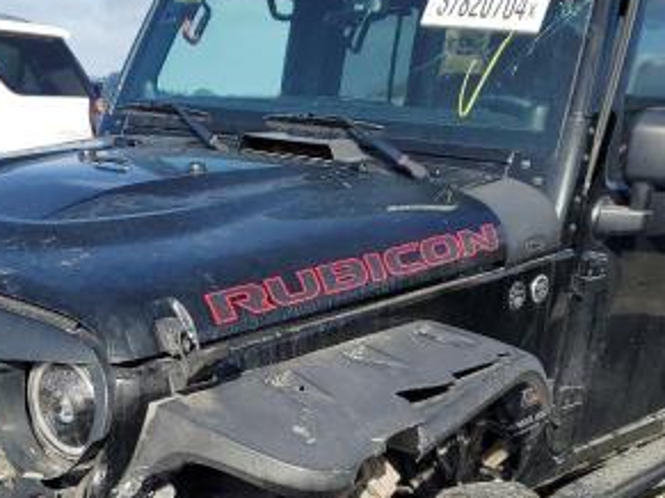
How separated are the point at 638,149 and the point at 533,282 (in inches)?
17.9

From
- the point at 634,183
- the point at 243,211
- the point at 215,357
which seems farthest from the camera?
the point at 634,183

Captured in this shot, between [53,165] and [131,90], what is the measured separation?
1.07 m

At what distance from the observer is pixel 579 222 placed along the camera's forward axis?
3515 millimetres

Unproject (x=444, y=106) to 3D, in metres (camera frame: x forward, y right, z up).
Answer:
(3.66, 0.34, 0.43)

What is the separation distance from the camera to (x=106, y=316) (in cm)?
228

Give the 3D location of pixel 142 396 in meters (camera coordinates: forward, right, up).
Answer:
(2.27, -0.37, -0.29)

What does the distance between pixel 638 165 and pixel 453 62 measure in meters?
0.67

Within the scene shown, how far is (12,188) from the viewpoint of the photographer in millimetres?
3017

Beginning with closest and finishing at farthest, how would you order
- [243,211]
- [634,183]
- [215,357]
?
1. [215,357]
2. [243,211]
3. [634,183]

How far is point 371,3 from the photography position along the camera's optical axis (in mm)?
3865

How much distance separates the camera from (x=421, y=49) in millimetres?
3724

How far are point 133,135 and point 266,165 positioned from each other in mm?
831

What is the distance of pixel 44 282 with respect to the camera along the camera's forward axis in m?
2.37

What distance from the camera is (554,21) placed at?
3.58 m

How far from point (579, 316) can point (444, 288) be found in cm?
71

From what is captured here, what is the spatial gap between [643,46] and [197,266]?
181cm

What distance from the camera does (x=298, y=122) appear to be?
3.74 metres

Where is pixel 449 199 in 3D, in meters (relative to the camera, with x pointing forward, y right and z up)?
(3.29, 0.32, 0.13)

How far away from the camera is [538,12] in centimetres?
358

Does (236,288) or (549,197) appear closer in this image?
(236,288)

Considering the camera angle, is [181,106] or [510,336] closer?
[510,336]

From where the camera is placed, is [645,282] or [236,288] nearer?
[236,288]
